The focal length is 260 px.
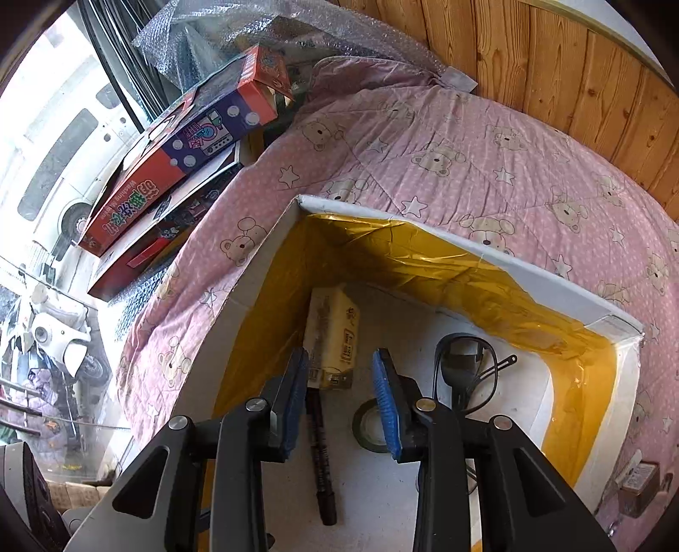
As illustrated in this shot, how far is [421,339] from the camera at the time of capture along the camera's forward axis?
209mm

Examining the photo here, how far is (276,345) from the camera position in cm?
18.7

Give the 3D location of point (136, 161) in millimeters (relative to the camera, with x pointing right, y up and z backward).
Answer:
(-392, 243, -345)

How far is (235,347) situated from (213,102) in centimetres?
29.5

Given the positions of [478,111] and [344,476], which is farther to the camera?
[478,111]

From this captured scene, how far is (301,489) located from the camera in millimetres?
185

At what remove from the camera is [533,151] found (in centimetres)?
24.8

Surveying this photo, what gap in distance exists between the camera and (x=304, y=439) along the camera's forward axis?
20.3 cm

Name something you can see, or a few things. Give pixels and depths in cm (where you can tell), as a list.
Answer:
- small brown box [641, 484]
- green tape roll [369, 426]: 19.0 cm
- wooden wall panel [573, 63]
- black marker [321, 458]: 19.2 cm
- pink bear-print quilt [466, 147]: 27.6 cm
- tissue pack [333, 339]: 17.8 cm

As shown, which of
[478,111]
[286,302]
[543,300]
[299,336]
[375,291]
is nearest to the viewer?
[543,300]

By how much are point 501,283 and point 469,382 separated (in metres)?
0.100

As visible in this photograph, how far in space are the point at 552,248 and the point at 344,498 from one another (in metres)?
0.314

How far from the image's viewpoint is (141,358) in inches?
11.64

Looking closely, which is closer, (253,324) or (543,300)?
(543,300)

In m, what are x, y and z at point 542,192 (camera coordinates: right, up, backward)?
(0.243, 0.113, -0.226)

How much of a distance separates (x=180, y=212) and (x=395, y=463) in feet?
1.214

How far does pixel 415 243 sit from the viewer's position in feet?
0.432

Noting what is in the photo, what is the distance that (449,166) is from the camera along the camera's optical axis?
0.272m
